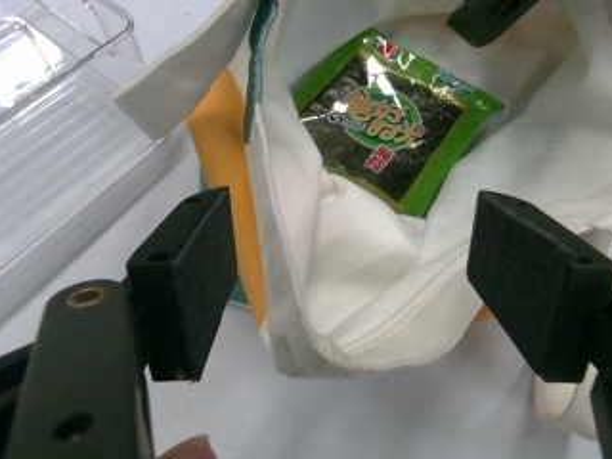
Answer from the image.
Q1. please estimate depth for the surface at x=88, y=73
A: 1.083 meters B: 0.279 meters C: 0.549 meters
A1. B

Q2. What distance separates the surface at x=178, y=73 from the camera?
A: 0.152 meters B: 0.254 meters
A2. A

Q3. Could you estimate how far the surface at x=285, y=174 is from the camera?
A: 0.165 meters B: 0.304 meters C: 0.048 meters D: 0.089 meters
A3. A

